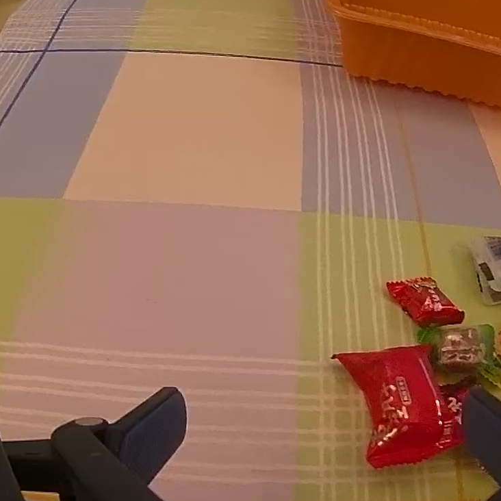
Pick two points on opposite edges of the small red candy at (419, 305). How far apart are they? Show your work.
Real span ≈ 2.2 cm
Opposite edges: (409, 317), (438, 287)
Span in the image = sqrt((438 - 409)^2 + (317 - 287)^2) = 42 px
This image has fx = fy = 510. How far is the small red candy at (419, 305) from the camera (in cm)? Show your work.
Distance from the camera = focal length * real span / span in the image = 510 * 2.2 / 42 = 26.7 cm
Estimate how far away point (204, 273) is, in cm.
26.5
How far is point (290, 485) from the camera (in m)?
0.208
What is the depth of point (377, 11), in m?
0.489
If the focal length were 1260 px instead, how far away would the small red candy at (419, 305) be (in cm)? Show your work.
Distance from the camera = focal length * real span / span in the image = 1260 * 2.2 / 42 = 66.0 cm
